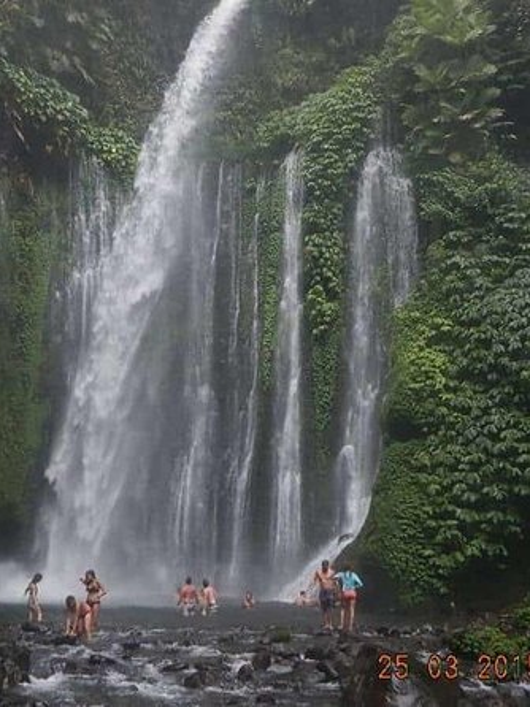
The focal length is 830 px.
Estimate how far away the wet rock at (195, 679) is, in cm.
846.9
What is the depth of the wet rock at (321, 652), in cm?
937.5
